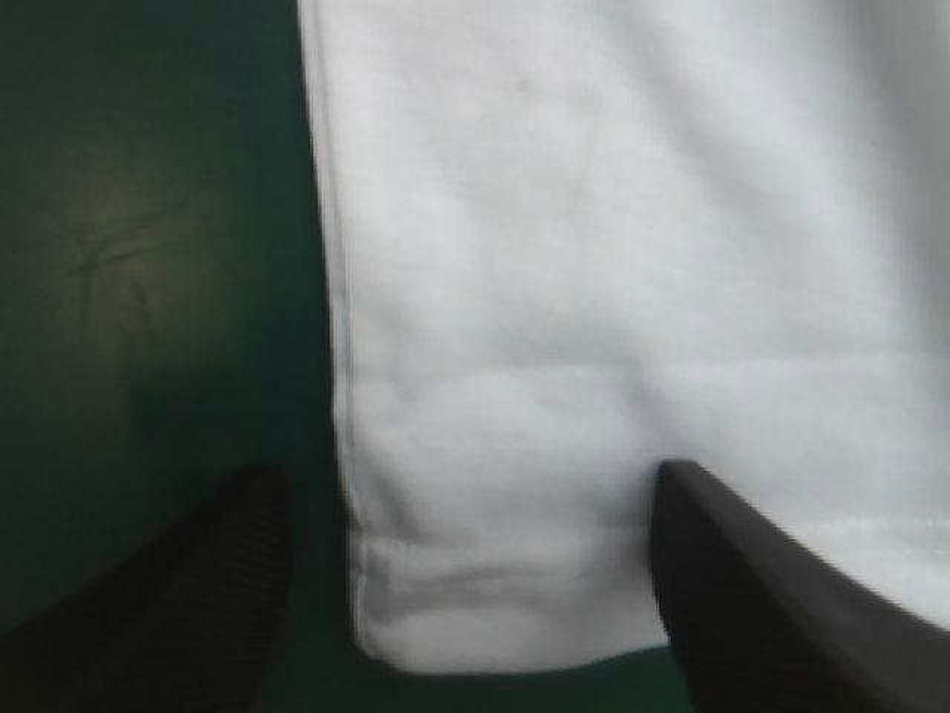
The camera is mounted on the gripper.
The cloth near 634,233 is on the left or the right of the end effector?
Right, as far as I can tell.
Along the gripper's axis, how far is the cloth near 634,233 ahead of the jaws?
Looks like 0.8 cm.
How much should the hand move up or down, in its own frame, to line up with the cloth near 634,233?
Shift 4.5 cm up.
